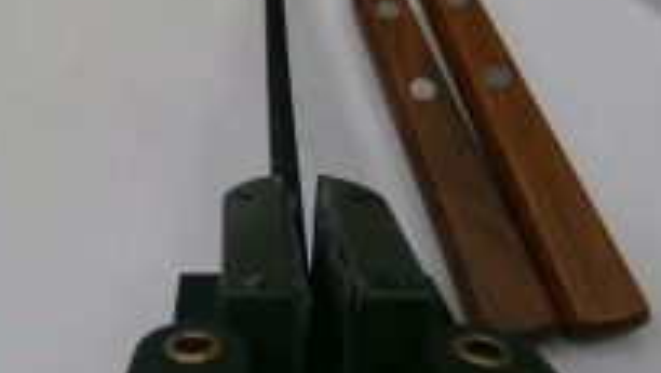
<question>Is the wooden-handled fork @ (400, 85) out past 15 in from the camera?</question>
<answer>Nope.</answer>
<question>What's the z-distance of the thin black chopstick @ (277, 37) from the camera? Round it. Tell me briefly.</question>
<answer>About 7 in from the camera.</answer>
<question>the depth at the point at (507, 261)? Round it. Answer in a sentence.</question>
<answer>The point at (507, 261) sits about 6 in away.</answer>
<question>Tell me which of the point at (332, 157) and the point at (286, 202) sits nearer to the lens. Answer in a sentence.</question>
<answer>The closer one is the point at (286, 202).</answer>
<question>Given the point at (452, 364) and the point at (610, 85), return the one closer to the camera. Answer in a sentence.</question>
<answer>The point at (452, 364) is closer to the camera.</answer>
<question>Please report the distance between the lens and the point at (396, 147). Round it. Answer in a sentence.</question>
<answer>The camera is 7 in from the point at (396, 147).</answer>
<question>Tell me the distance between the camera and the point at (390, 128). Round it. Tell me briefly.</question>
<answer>Approximately 7 in.</answer>
